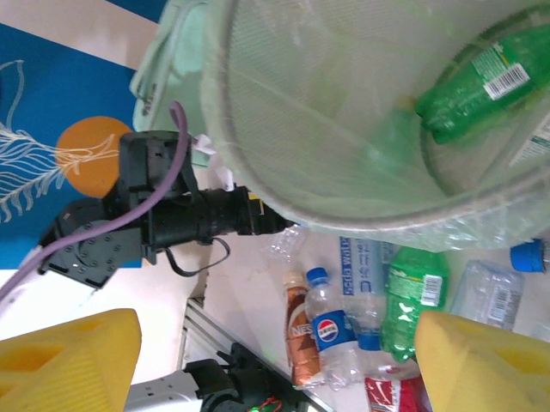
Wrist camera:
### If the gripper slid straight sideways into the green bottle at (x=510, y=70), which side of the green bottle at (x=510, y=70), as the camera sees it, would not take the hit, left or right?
right

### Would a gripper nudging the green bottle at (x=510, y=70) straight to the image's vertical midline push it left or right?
left

